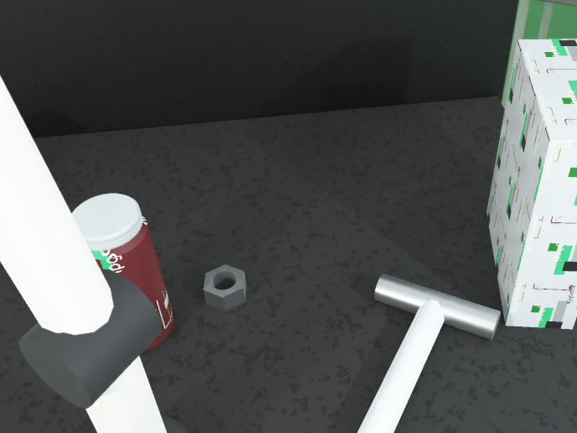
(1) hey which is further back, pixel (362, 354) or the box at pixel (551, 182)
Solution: pixel (362, 354)
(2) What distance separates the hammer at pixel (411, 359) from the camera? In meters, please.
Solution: about 0.533 m
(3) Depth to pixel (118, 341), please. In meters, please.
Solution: about 0.361 m
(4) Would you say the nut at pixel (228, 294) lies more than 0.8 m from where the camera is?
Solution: no
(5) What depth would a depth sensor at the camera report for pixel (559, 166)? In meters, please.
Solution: about 0.464 m
